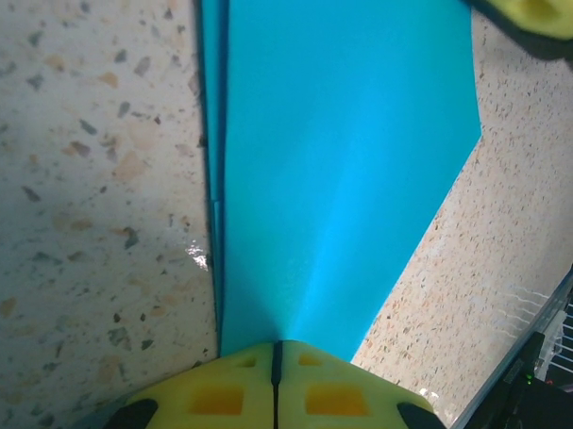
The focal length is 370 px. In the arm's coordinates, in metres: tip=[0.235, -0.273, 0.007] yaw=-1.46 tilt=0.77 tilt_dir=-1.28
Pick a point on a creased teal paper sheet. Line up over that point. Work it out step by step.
Creased teal paper sheet: at (353, 129)
Where the gripper would land: (270, 356)
Gap right in the picture ≈ 0.025 m
Gap up in the picture ≈ 0.055 m
Picture right, in the arm's axes = (cos(yaw), sin(yaw)) = (cos(-1.46), sin(-1.46)) = (0.111, -0.994)
Picture up, in the arm's axes = (-sin(yaw), cos(yaw)) = (0.994, 0.111)
Move = gap right × picture right + gap up × picture up = 0.025 × (0.111, -0.994) + 0.055 × (0.994, 0.111) = (0.057, -0.019) m
New position = tip + move = (0.235, -0.273) + (0.057, -0.019) = (0.292, -0.292) m
Distance to move = √(0.057² + (-0.019)²) = 0.060 m
Lined up already (within 0.02 m)? 0.060 ≥ 0.02, so no
